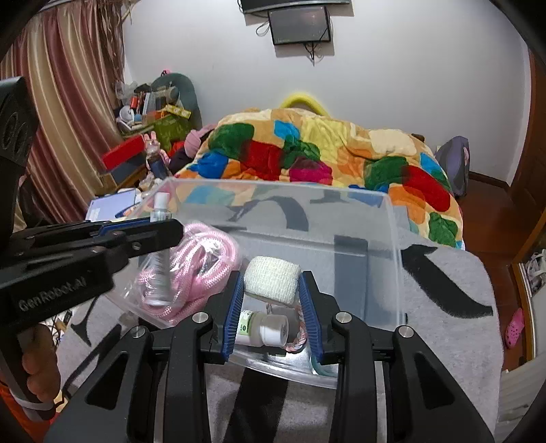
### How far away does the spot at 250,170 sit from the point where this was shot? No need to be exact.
66 centimetres

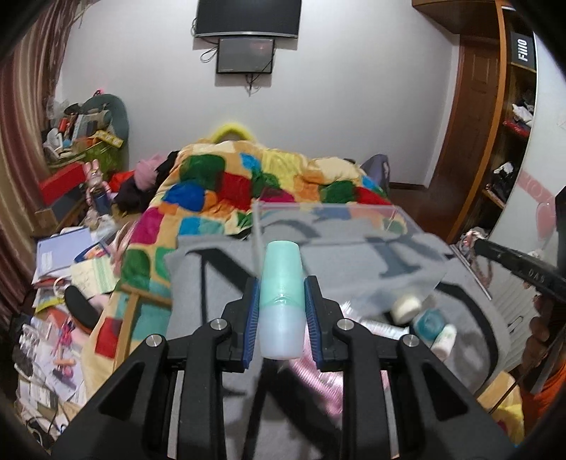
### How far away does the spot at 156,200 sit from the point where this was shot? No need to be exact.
59 centimetres

